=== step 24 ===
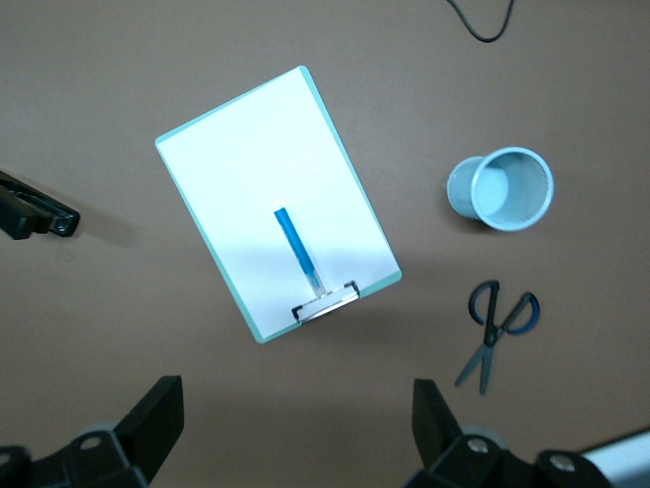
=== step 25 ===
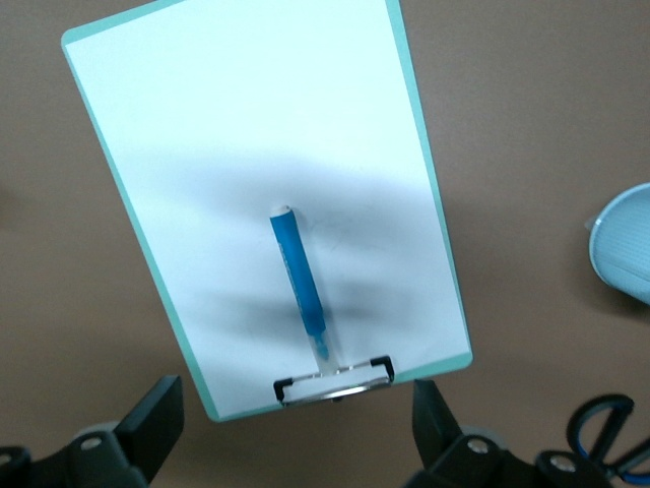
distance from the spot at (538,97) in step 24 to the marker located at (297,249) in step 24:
37 centimetres
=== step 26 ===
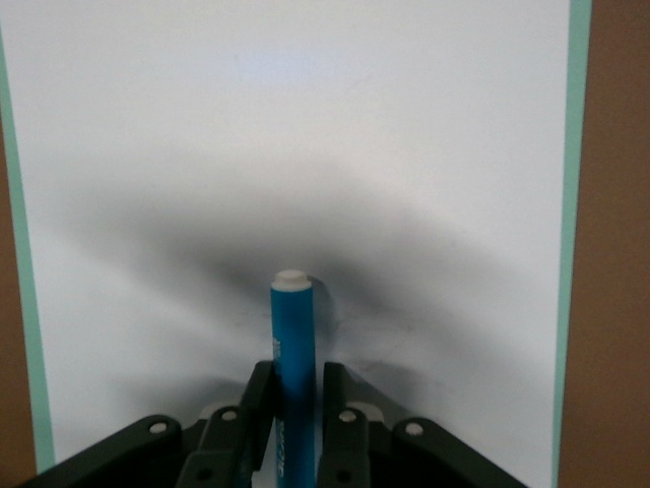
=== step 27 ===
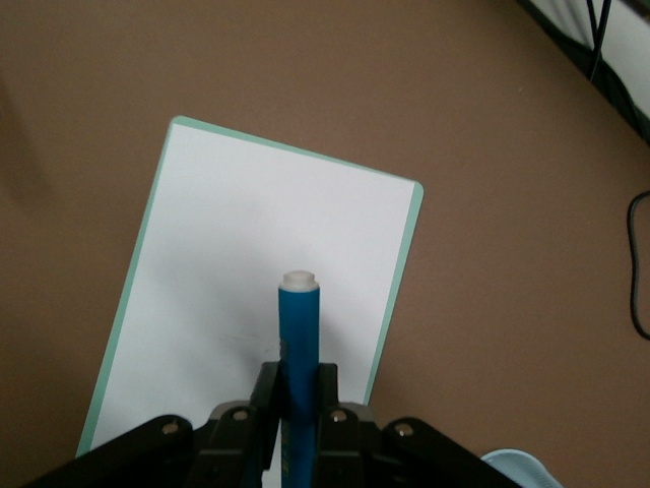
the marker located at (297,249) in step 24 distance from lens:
52 centimetres
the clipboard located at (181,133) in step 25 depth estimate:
27 centimetres
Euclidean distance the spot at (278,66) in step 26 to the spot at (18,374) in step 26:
16 centimetres
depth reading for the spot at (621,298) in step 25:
29 centimetres
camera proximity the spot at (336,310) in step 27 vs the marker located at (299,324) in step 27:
the marker located at (299,324) in step 27
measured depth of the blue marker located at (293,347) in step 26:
14 centimetres
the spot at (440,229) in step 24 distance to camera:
53 centimetres
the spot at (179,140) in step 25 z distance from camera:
27 centimetres
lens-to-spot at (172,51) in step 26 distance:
15 centimetres
